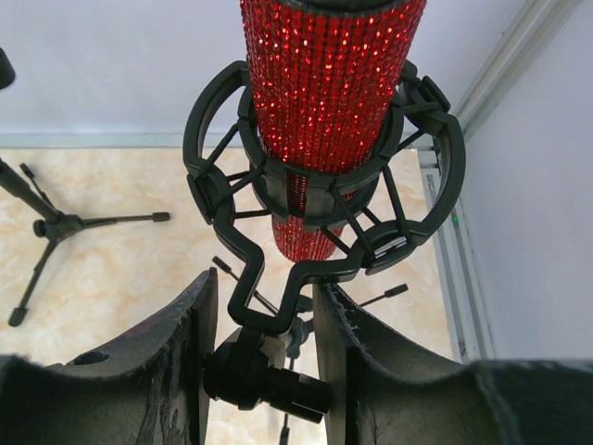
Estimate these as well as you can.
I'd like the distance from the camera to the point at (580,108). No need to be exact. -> Approximately 38 cm
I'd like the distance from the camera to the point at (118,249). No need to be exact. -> Approximately 49 cm
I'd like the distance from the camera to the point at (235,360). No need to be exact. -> Approximately 11 cm
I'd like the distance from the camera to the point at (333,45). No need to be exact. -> Approximately 8 cm
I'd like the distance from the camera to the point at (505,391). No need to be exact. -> Approximately 3 cm
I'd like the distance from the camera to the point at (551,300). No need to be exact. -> Approximately 42 cm
